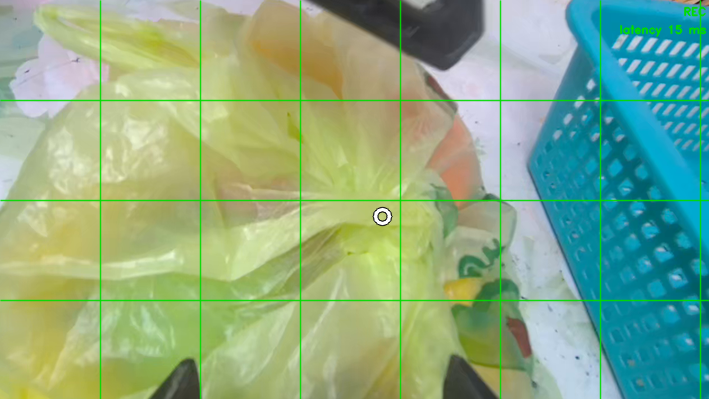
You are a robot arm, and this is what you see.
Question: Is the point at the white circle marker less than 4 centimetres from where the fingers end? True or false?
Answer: false

